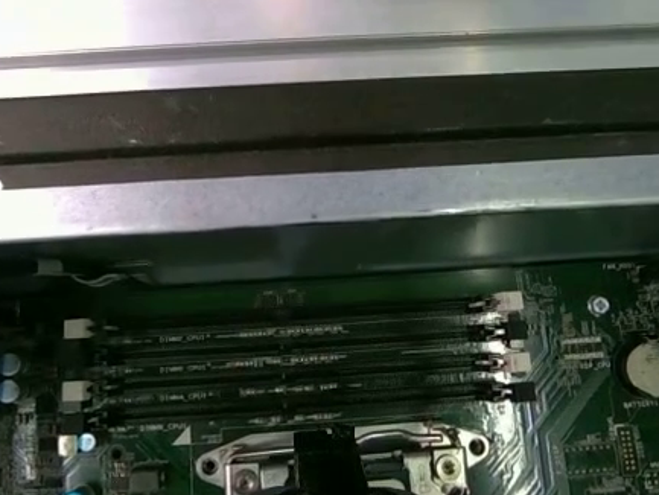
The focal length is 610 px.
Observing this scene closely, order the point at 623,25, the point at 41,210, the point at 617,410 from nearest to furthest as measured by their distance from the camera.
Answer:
the point at 41,210
the point at 617,410
the point at 623,25

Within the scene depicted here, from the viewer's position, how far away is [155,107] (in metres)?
0.07

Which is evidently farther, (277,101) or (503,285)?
(503,285)

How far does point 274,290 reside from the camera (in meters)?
0.22

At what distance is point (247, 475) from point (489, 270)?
112 millimetres

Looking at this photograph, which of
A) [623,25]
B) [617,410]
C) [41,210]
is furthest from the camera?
[623,25]

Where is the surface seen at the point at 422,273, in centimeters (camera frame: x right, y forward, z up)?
(3.3, 22.1, -0.9)

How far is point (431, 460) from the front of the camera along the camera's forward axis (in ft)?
0.70

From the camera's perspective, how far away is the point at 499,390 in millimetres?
214

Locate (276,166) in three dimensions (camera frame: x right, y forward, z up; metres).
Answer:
(-0.007, 0.076, 0.010)

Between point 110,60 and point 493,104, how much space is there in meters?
0.22

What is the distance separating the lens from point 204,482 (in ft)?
0.69

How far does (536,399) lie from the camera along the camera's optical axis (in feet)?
0.76

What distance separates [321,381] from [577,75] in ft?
0.52

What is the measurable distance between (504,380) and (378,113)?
0.536 feet

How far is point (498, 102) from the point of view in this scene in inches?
3.09

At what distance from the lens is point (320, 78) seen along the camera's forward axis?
0.852 ft

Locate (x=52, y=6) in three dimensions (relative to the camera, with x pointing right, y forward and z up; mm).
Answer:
(-122, 253, 106)

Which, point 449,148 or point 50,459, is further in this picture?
point 50,459

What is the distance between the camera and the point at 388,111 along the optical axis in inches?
3.04

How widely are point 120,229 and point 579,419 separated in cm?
20.1

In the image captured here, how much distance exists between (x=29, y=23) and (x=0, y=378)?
0.15 m

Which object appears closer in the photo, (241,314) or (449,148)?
(449,148)
